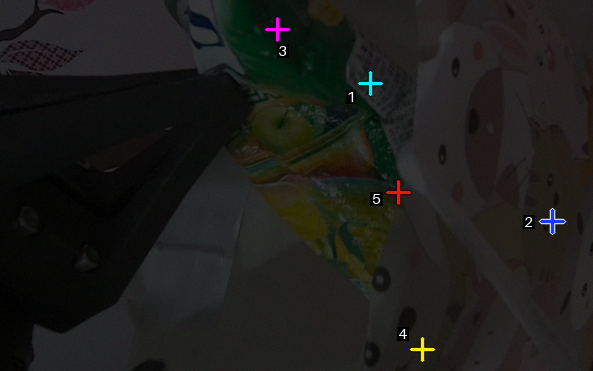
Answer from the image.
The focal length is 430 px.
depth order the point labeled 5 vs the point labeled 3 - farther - the point labeled 5
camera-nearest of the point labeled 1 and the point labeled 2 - the point labeled 1
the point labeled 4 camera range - 0.112 meters
